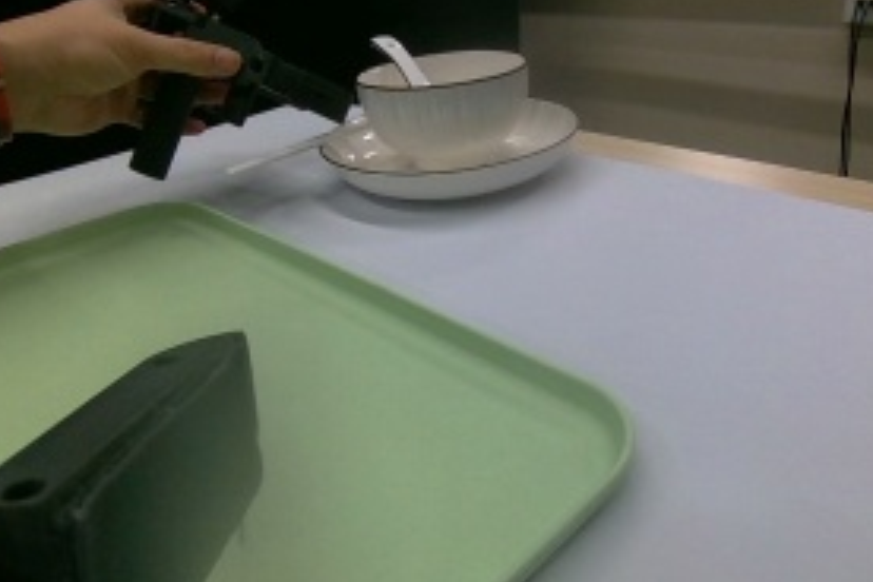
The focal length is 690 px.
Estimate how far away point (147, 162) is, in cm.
45.4
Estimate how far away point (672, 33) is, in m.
1.611
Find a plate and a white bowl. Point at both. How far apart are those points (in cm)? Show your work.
Plate: pixel (406, 175), depth: about 40.8 cm
White bowl: pixel (444, 121), depth: about 42.4 cm
Gap across the image: about 4.2 cm
Depth gap = 42.4 - 40.8 = 1.6 cm
Distance = sqrt(gap across the image^2 + depth gap^2) = sqrt(4.2^2 + 1.6^2) = 4.5 cm
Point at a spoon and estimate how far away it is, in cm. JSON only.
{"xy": [384, 42], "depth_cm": 49.1}
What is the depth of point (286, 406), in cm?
26.5
